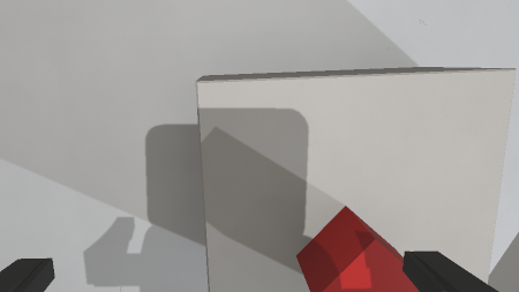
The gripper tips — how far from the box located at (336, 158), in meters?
0.080 meters

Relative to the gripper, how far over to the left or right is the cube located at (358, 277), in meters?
Right: 0.047 meters

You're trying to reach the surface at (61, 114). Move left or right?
Left

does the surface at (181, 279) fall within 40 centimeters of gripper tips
Yes

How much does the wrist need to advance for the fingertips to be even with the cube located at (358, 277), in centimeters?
3.2 centimeters

